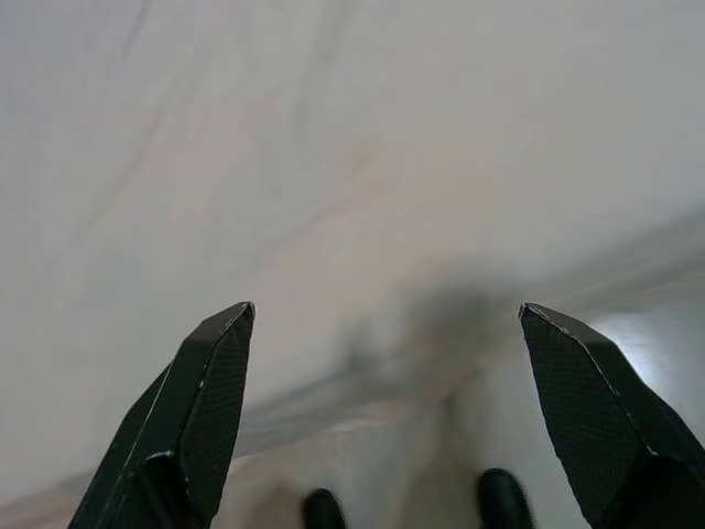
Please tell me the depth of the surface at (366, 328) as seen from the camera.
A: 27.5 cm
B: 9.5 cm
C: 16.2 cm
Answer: A
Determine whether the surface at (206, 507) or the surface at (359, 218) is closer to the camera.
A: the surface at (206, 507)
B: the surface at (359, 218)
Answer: A
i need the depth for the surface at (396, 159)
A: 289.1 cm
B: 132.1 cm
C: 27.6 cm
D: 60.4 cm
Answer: C
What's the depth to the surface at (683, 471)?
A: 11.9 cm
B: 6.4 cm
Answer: B
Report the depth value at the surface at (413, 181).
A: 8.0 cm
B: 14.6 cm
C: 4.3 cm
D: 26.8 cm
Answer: D
